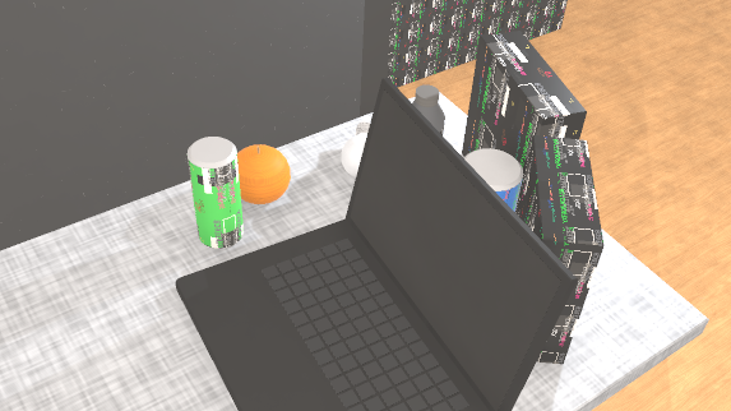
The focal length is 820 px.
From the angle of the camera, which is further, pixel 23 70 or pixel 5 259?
pixel 23 70

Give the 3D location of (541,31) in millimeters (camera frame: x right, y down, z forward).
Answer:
(614, -608, 2833)

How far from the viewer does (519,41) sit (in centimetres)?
100.1

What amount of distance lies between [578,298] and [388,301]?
0.720 ft

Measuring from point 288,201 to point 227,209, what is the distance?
0.403 feet

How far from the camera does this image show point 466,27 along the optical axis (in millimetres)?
2595

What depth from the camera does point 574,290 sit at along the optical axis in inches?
31.55

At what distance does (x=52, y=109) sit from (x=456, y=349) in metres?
0.658

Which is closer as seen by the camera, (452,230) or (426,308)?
(452,230)

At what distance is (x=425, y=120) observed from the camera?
0.849 m

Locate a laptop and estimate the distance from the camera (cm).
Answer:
[382,322], 90.3 cm

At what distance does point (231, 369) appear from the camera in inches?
33.62

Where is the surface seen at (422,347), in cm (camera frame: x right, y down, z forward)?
(6.2, 15.2, 88.0)

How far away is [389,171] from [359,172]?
6.8 cm

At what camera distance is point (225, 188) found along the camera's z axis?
0.924m

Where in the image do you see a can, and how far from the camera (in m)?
(216,192), 0.923 m

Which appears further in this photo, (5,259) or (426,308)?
(5,259)

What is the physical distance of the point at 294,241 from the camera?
3.238 feet

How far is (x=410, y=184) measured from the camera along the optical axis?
0.884m
